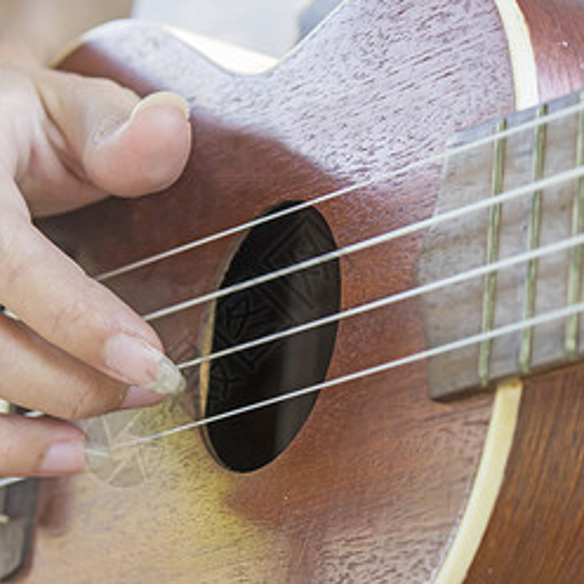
Prompt: If you measured the sound hole located at (279, 354) with a tape, what would you get along its longest side?
Response: Approx. 0.055 meters

